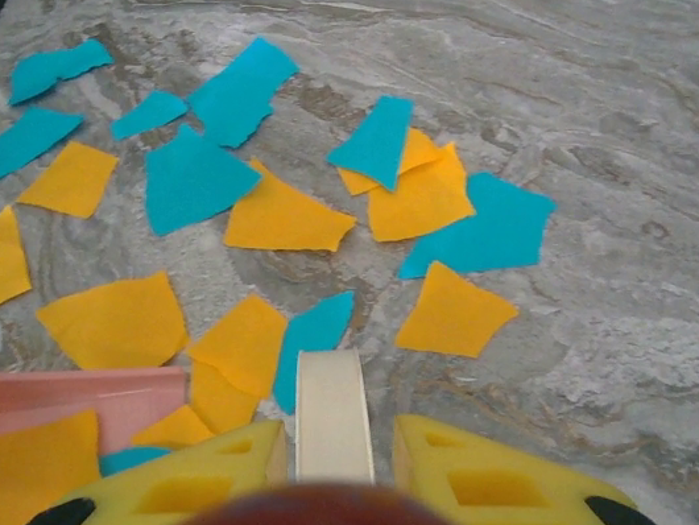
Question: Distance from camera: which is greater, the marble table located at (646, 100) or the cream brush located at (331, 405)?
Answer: the marble table

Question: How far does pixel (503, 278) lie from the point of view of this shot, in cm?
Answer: It's about 28.5cm away.

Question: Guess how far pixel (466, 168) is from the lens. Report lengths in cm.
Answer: Depth: 31.9cm.

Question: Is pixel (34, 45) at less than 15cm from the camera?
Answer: no

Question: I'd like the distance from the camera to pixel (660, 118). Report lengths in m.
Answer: Roughly 0.336m.

